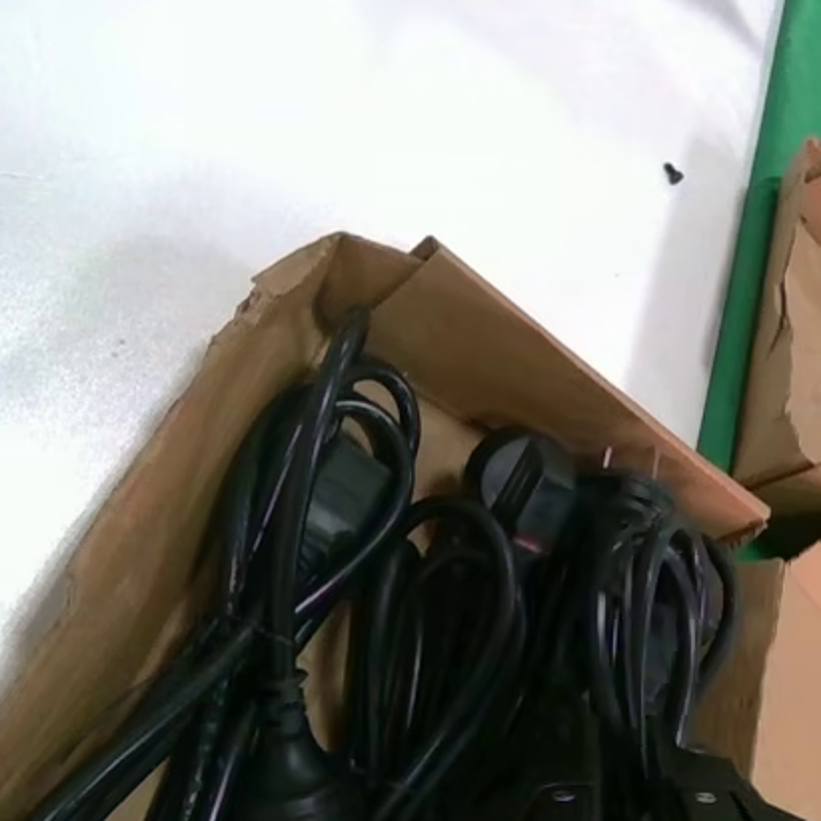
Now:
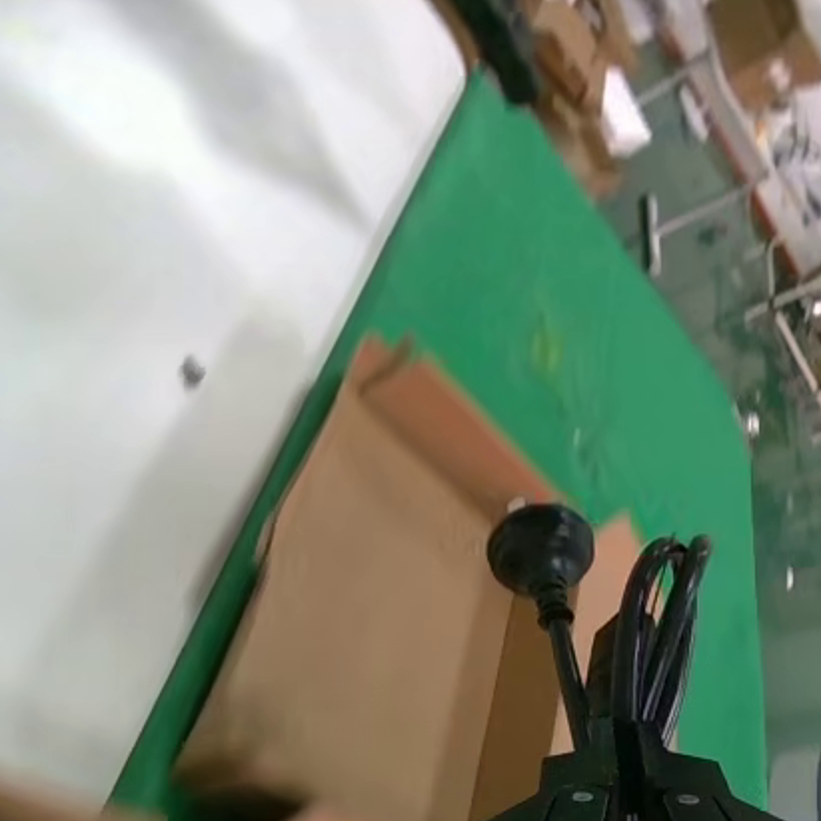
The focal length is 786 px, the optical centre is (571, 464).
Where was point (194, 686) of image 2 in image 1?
[725, 427]
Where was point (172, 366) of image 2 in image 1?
[658, 168]
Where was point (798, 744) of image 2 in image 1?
out of view
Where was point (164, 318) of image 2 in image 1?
[646, 126]
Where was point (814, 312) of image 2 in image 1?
out of view
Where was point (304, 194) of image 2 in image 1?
[711, 17]
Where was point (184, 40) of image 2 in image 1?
out of view
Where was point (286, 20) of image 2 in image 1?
out of view
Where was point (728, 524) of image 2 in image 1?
out of view
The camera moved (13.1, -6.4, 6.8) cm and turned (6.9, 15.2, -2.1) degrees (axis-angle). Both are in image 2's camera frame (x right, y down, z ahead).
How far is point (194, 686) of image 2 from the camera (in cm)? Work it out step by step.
Match in image 1: (725, 427)
Lens distortion: small
Corrected for the turn = (725, 427) rotated by (-6.9, -15.2, 2.1) degrees = (514, 524)
Shift in x = 514 - 194 = 320 px
Pixels from centre = 514 - 571 = -57 px
Depth = (focal length × move right - pixels from centre × move ahead) / shift = (786 × 13.1 - (-57) × 6.8) / 320 = (10296.6 - (-387.6)) / 320 = 10684.2 / 320 = 33.4 cm
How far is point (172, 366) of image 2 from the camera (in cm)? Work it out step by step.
Match in image 1: (658, 168)
Lens distortion: small
Corrected for the turn = (658, 168) rotated by (-6.9, -15.2, 2.1) degrees = (457, 271)
Shift in x = 457 - 172 = 285 px
Pixels from centre = 457 - 571 = -114 px
Depth = (focal length × move right - pixels from centre × move ahead) / shift = (786 × 13.1 - (-114) × 6.8) / 285 = (10296.6 - (-775.2)) / 285 = 11071.8 / 285 = 38.8 cm
